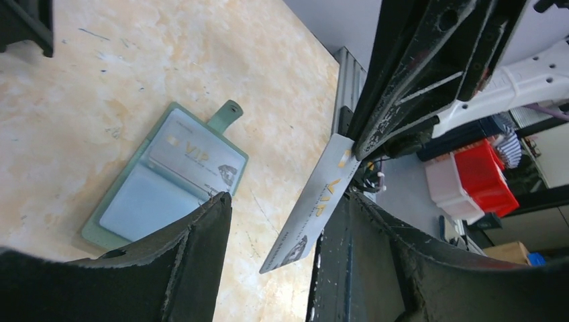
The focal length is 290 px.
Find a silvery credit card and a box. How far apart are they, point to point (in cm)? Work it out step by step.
Silvery credit card: at (337, 166), depth ≈ 15.6 cm
Box: at (510, 251), depth ≈ 371.7 cm
Difference across the image ≈ 308.5 cm
Depth difference = 371.7 - 15.6 = 356.1 cm
Total distance = √(difference across the image² + depth difference²) = √(308.5² + 356.1²) = 471.1 cm
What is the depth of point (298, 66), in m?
0.528
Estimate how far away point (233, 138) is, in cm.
34.9
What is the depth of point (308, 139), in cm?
46.3
